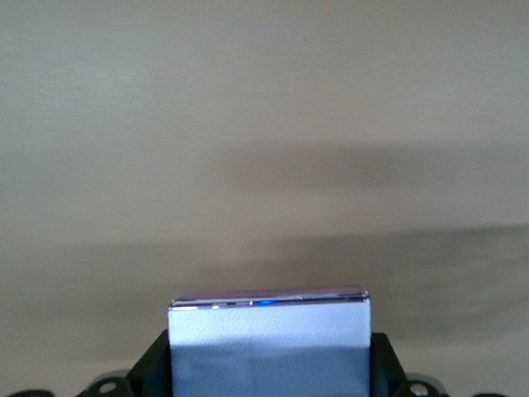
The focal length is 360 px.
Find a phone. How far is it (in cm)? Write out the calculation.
Pixel: (269, 361)
Edge pixels: (171, 367), (368, 360)
Size in the image = √((368 − 171)² + (367 − 360)²) = 197 px
Real size ≈ 7.4 cm
Depth = focal length × real size / size in the image = 360 × 7.4 / 197 = 13.5 cm
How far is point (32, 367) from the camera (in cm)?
27.3
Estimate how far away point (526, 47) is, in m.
0.254
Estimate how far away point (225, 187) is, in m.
0.255
